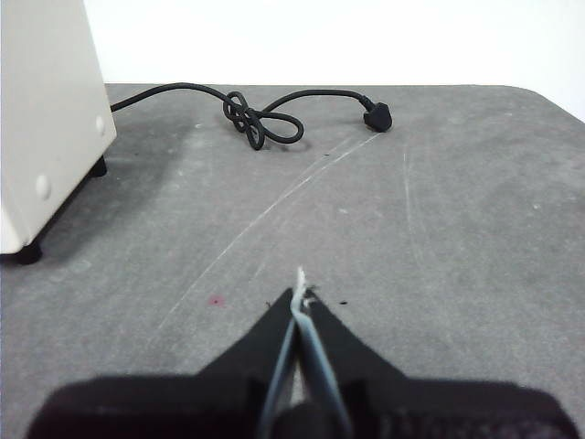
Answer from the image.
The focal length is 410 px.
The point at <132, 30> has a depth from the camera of sixty-five centimetres.
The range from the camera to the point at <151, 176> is forty-four centimetres.
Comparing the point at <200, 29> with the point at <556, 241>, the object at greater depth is the point at <200, 29>.
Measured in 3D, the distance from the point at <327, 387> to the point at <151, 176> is forty centimetres.
